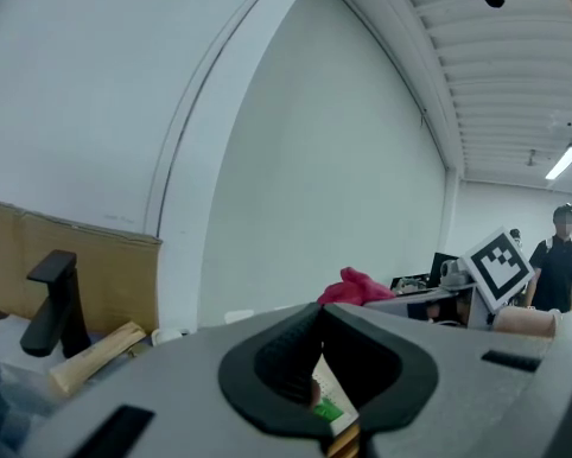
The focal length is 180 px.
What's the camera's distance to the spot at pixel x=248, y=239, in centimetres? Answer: 67.4
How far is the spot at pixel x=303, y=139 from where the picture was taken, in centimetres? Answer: 72.0
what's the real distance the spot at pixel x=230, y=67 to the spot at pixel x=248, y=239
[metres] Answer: 0.536
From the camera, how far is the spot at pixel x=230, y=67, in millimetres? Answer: 329
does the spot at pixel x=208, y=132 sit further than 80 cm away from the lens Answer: no
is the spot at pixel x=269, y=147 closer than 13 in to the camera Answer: no
